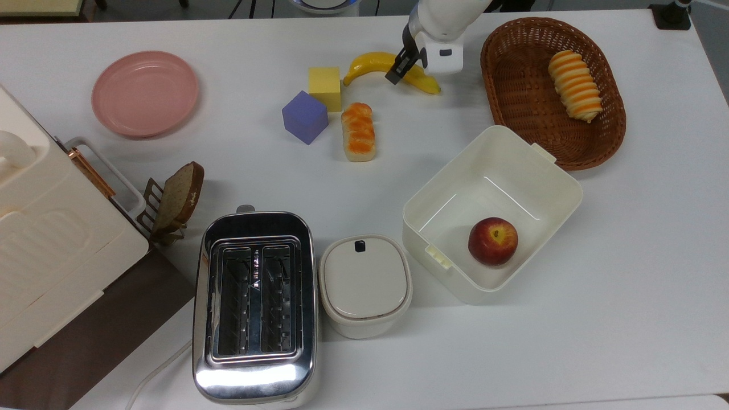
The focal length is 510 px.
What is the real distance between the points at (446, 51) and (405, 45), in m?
0.098
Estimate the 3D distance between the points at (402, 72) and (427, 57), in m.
0.101
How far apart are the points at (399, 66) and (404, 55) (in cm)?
2.2
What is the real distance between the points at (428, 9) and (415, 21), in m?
0.047
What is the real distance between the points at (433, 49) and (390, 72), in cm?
13.6
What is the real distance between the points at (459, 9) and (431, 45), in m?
0.103
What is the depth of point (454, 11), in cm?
73.2
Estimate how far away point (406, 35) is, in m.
0.883
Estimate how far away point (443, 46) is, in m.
0.827
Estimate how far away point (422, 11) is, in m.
0.796
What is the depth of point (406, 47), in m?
0.900
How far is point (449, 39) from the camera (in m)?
0.818
